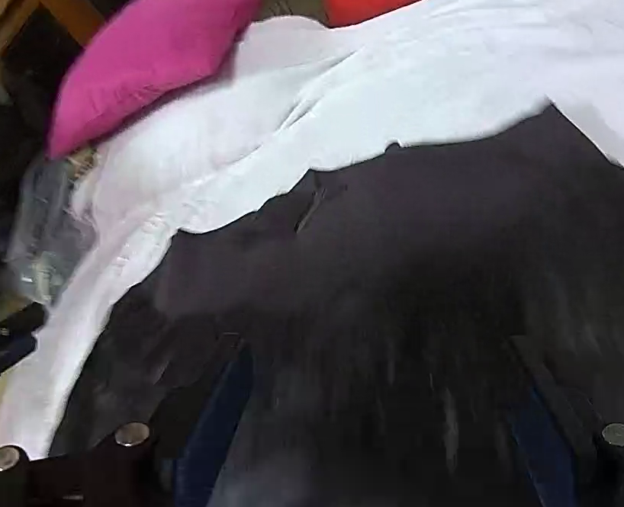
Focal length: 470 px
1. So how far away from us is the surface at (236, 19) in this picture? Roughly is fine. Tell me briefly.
About 26 inches.
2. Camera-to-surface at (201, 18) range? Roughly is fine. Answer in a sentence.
The depth is 25 inches.
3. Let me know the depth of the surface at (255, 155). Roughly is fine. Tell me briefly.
23 inches or so.
